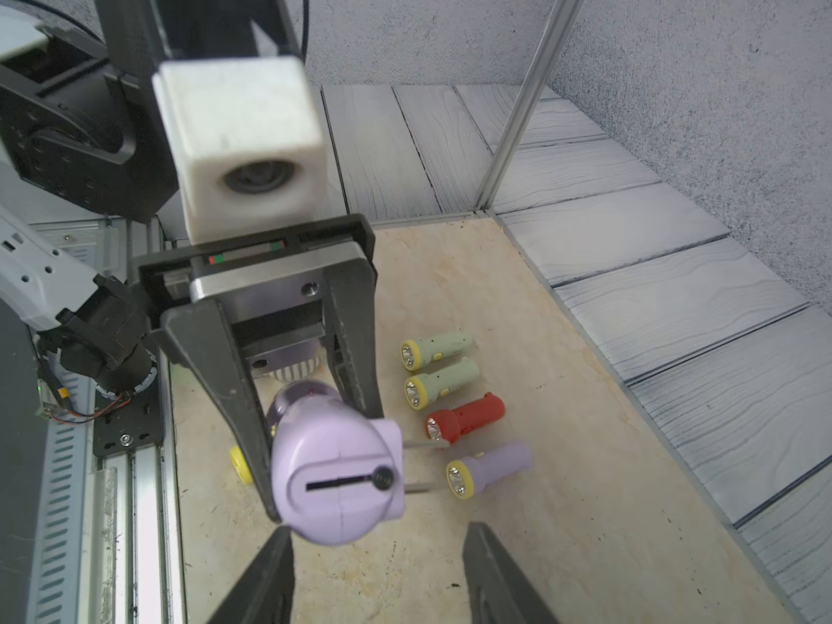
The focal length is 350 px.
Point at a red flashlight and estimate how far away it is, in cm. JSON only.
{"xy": [450, 423], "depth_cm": 47.7}
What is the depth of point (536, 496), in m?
0.48
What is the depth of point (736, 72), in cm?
45.1
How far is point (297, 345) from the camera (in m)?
0.18
